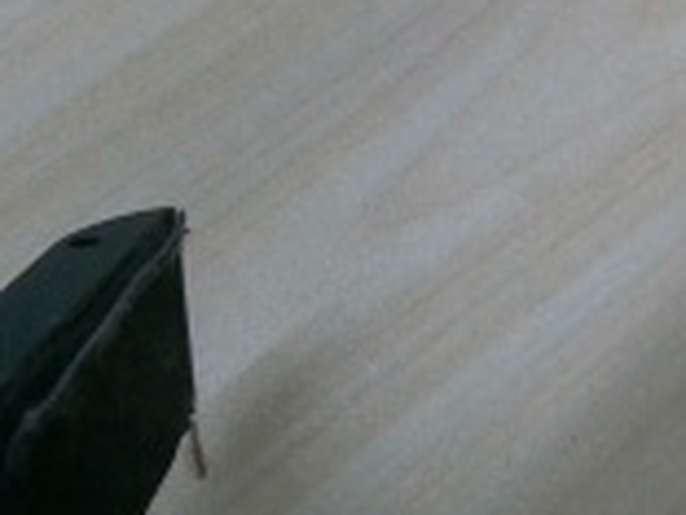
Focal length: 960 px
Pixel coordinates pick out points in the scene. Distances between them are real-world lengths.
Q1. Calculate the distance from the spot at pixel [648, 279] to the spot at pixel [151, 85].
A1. Around 7.3 cm, point to point.

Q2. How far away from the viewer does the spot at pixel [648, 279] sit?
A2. Depth: 12.0 cm.

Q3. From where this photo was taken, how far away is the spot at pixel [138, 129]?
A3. I'd estimate 13.5 cm.

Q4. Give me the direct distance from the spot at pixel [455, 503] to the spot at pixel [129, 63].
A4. roughly 7.6 cm

